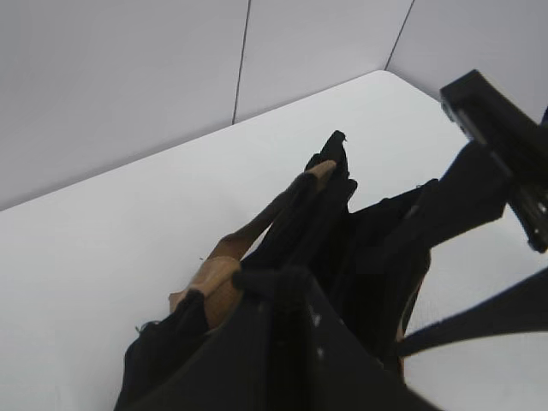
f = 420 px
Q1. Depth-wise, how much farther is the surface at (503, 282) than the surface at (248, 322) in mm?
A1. 422 millimeters

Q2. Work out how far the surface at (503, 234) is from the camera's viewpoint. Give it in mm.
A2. 569 millimeters

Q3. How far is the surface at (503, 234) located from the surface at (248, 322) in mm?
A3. 572 millimeters

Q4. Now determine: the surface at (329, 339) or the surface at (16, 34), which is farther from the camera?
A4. the surface at (16, 34)

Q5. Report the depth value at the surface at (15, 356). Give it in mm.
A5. 355 millimeters

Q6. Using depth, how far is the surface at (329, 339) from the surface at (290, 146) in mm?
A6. 547 millimeters

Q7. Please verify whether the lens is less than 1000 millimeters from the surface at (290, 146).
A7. yes

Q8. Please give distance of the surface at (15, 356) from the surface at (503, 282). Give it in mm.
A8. 517 millimeters

